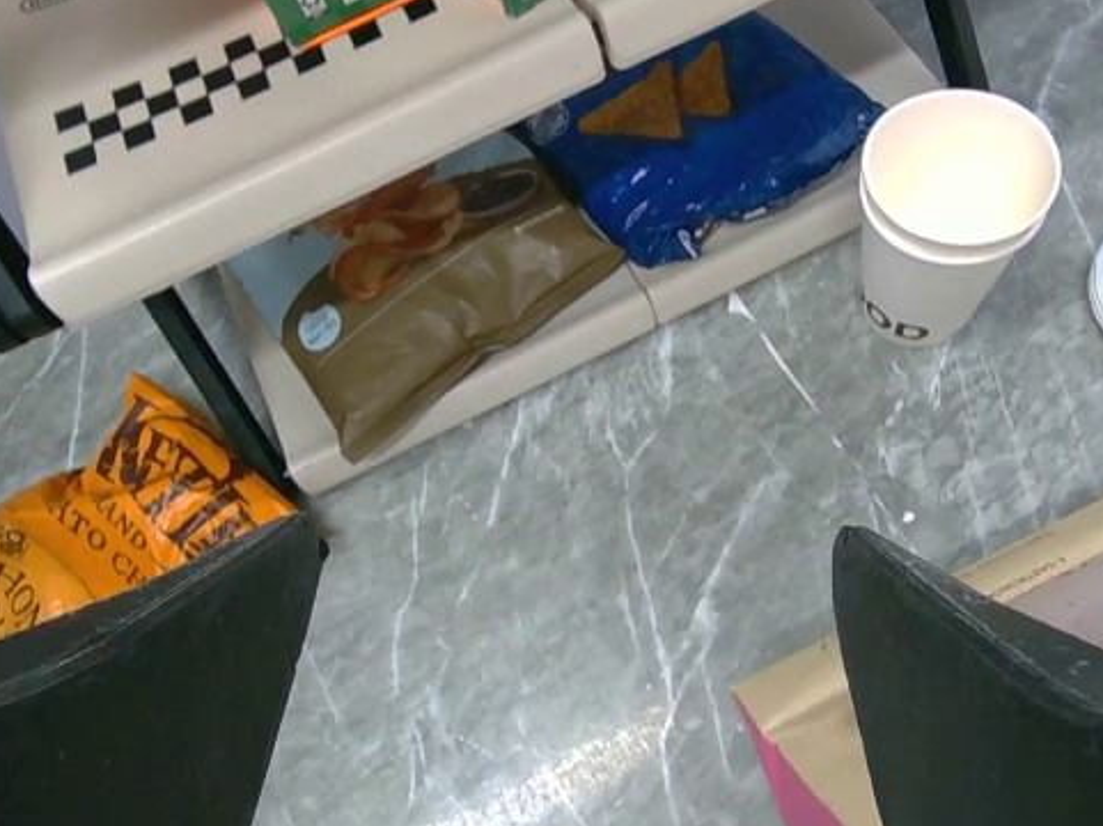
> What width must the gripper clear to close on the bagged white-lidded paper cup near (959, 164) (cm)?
roughly 8 centimeters
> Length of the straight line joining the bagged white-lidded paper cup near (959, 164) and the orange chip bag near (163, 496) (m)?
Approximately 0.44 meters.
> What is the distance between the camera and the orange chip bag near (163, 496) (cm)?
About 48 centimeters.
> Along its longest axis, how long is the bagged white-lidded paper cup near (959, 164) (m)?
My estimate is 0.13 meters.
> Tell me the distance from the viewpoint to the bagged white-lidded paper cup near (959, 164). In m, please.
Around 0.42 meters.
